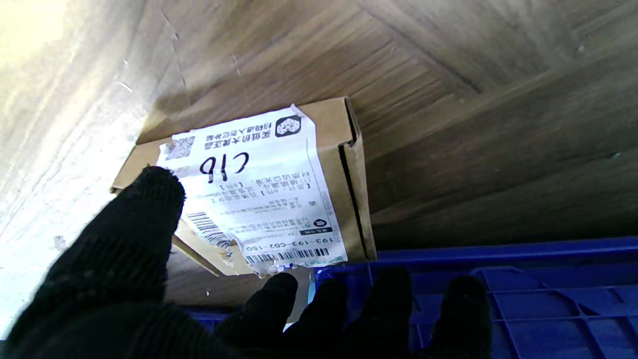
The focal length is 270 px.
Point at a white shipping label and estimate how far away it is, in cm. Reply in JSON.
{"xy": [244, 163], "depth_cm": 10.5}
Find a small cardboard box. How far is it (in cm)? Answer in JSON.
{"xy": [340, 141], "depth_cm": 9.7}
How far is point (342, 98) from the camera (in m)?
0.115
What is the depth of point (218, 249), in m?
0.137
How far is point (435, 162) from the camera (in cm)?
14.9
